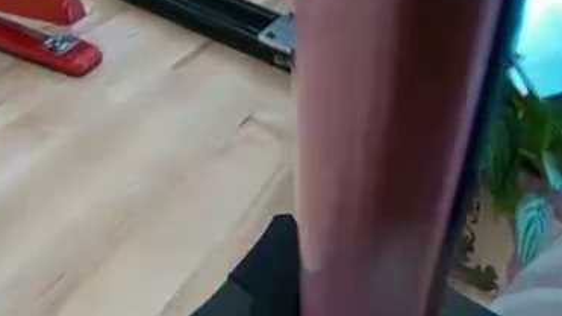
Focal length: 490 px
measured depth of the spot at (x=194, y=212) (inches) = 13
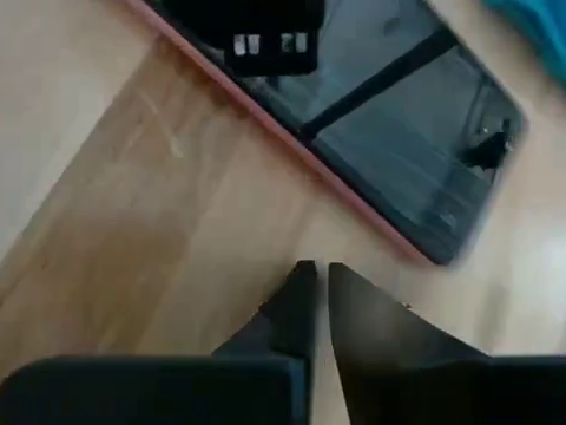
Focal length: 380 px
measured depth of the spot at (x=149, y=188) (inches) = 4
